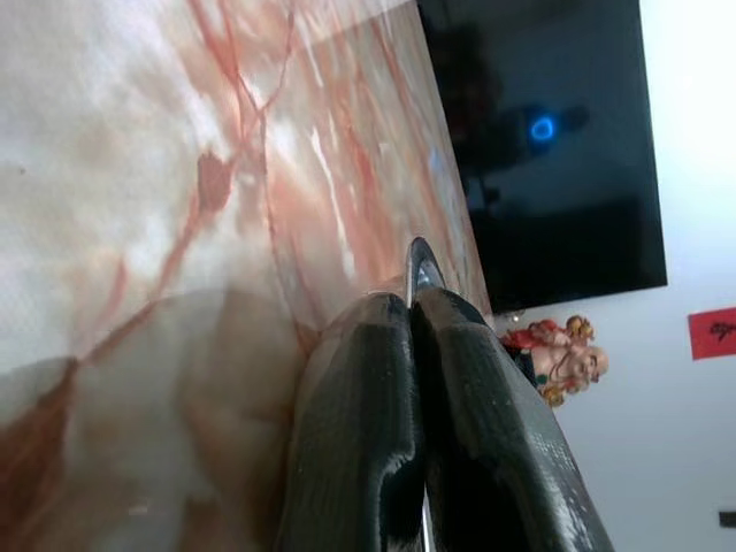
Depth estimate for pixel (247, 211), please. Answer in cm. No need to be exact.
15 cm
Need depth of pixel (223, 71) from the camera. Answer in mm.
157 mm
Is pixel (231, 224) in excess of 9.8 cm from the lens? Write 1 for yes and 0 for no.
1
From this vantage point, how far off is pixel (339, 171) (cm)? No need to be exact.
24 cm
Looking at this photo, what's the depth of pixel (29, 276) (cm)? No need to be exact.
8 cm
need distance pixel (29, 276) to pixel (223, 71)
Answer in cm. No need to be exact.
10 cm
